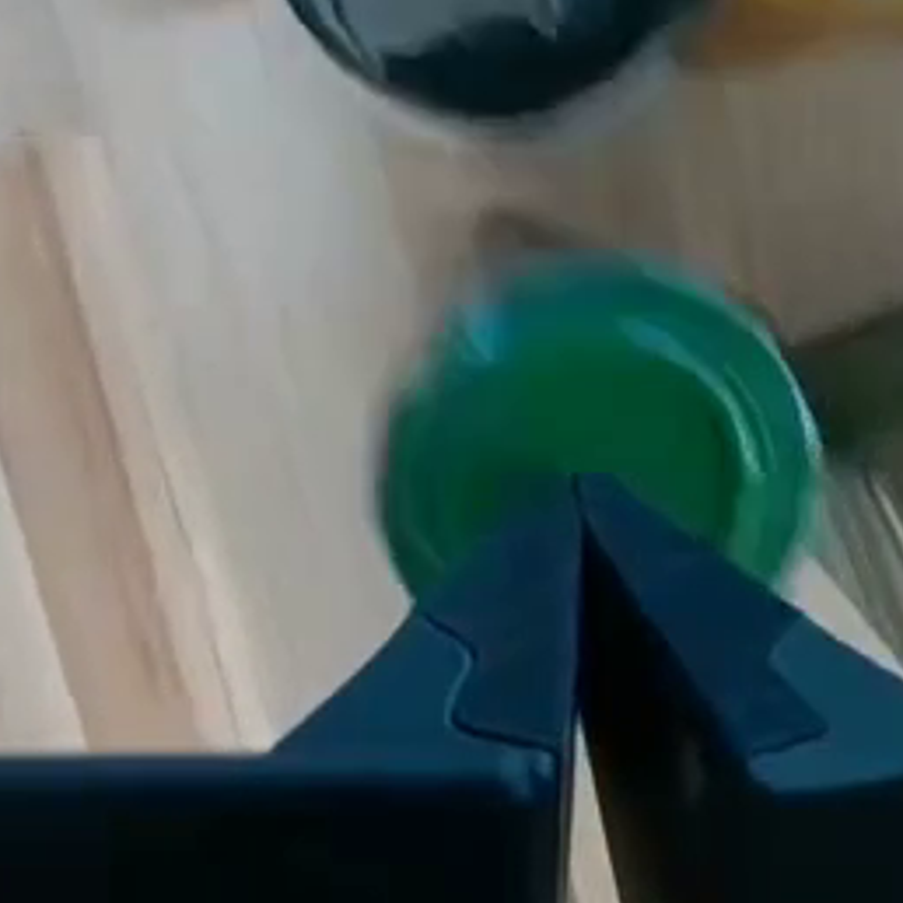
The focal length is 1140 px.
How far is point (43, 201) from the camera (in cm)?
26.4
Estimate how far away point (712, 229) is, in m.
0.258
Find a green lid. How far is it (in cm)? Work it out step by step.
Location: (603, 372)
Endpoints: (390, 428), (807, 415)
Size in the image = √((807 - 390)² + (428 - 415)²) = 417 px
True size ≈ 4.2 cm
Distance from the camera = focal length × true size / size in the image = 1140 × 4.2 / 417 = 11.5 cm
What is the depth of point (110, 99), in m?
0.260
